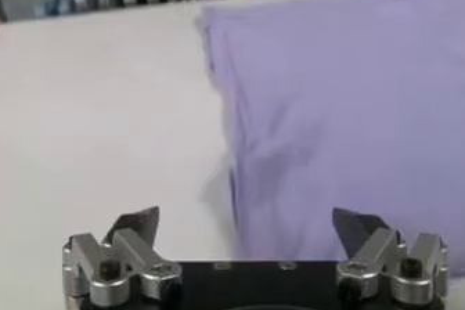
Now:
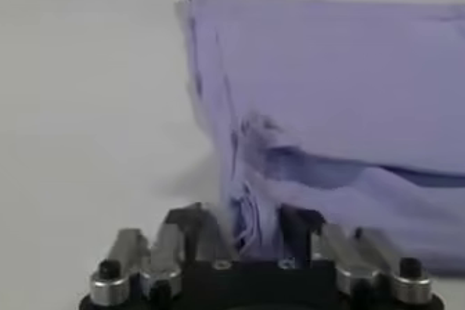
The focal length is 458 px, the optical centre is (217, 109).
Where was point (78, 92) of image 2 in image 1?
[120, 135]
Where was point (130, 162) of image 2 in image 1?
[167, 186]
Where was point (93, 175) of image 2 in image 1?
[137, 200]
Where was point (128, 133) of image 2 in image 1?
[163, 163]
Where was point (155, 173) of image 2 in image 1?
[188, 193]
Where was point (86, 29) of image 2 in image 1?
[123, 82]
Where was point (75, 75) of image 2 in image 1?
[117, 122]
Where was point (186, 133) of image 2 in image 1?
[212, 157]
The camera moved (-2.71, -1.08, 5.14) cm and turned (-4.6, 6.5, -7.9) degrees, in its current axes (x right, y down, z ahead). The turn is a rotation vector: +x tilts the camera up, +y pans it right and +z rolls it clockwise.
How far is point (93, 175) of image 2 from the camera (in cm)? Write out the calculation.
Same point in image 1: (137, 200)
Lens distortion: small
With the camera's turn undone = (137, 200) rotated by (4.6, -6.5, 7.9) degrees = (74, 149)
Parallax in y = 149 - 175 = -26 px
Pixels from centre = 149 - 109 = 40 px
Depth = (focal length * move down - pixels from centre * move ahead) / parallax = (458 * (-1.08) - 40 * 5.14) / (-26) = (-494.64 - 205.6) / (-26) = -700.24 / (-26) = 26.9 cm
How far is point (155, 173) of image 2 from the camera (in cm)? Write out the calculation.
Same point in image 1: (188, 193)
Lens distortion: small
With the camera's turn undone = (188, 193) rotated by (4.6, -6.5, 7.9) degrees = (127, 148)
Parallax in x = 127 - 155 = -28 px
Pixels from centre = 127 - 217 = -90 px
Depth = (focal length * move right - pixels from centre * move ahead) / parallax = (458 * (-2.71) - (-90) * 5.14) / (-28) = (-1241.18 - (-462.6)) / (-28) = -778.58 / (-28) = 27.8 cm
